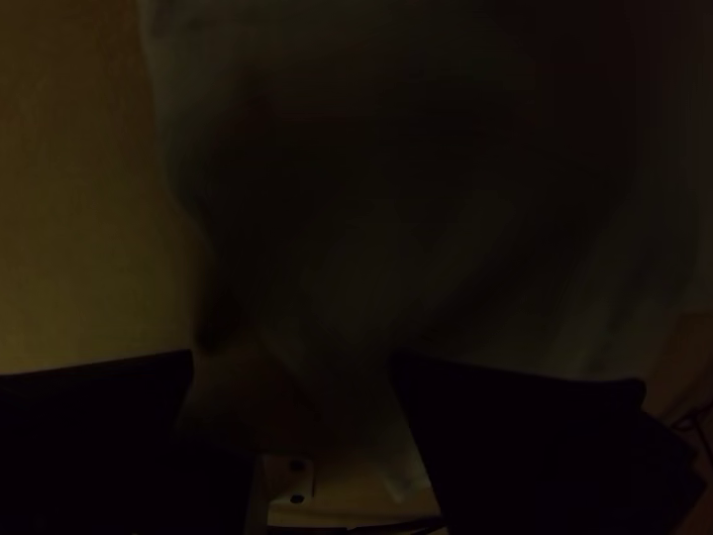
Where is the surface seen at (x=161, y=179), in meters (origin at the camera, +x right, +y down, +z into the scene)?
(-0.053, -0.025, 0.082)

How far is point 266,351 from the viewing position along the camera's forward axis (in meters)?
0.111

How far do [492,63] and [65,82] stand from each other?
12.6cm

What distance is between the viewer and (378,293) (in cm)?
10.7

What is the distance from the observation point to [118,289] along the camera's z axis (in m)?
0.094

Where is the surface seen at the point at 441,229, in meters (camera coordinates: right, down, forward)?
(0.026, -0.011, 0.101)

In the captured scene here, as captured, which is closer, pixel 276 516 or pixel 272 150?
pixel 272 150

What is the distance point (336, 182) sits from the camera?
0.092 meters

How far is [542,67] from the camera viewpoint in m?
0.081

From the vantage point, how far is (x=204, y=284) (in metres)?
0.098

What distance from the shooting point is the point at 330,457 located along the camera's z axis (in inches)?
5.60

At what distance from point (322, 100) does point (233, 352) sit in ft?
0.280

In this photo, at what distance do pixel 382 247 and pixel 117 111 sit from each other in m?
0.088

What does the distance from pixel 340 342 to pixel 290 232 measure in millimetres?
41

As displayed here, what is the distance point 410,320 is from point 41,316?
0.145 m

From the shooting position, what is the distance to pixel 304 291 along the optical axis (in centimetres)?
10.3

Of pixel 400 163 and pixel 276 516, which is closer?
pixel 400 163

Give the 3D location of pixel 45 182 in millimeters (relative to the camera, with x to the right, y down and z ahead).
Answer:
(-99, -29, 74)

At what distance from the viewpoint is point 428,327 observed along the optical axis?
4.47 inches

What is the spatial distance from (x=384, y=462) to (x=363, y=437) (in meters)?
0.025
